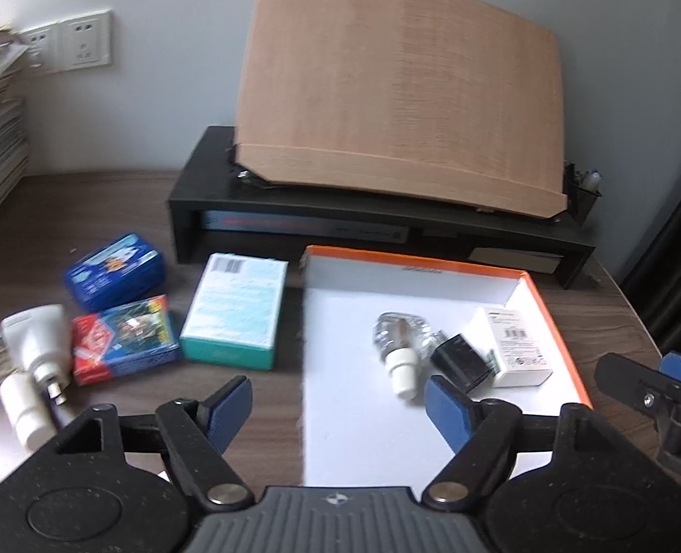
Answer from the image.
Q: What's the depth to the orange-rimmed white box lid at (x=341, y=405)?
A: 0.266 m.
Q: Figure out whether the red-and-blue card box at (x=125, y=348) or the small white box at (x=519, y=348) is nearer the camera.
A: The red-and-blue card box.
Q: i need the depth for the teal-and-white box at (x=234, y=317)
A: 0.274 m.
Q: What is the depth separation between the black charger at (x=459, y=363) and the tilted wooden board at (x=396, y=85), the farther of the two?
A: 0.061 m.
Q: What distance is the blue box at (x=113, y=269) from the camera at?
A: 0.285 m.
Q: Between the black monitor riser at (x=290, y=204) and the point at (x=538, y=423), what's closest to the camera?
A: The point at (x=538, y=423).
